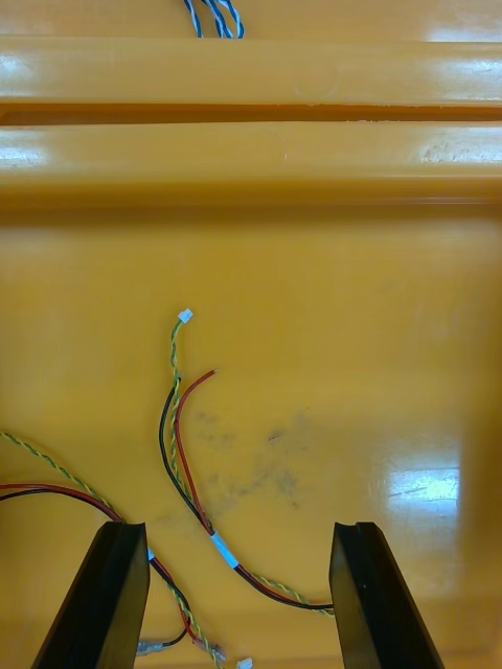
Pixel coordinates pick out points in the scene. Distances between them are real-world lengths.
1. Next, the distance between point 240,156 and point 147,335.
Roughly 10 cm
2. depth of point 147,335
Roughly 19 cm
3. I'd like the distance from the camera to point 157,525.
Roughly 22 cm
4. Please estimate how far point 483,171 lies from point 197,161.
Roughly 8 cm
5. Estimate depth: point 240,156.
Roughly 11 cm
